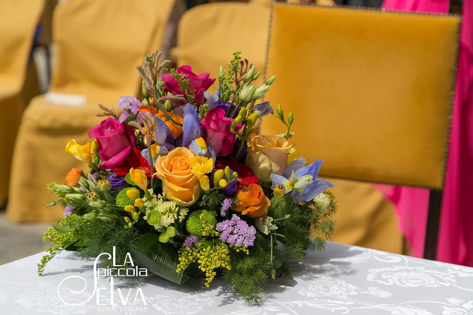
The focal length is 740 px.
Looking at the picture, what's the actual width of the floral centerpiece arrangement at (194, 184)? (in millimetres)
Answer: Maybe 410 mm.
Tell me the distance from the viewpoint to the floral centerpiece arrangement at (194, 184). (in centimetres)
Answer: It's roughly 101.9 cm from the lens.
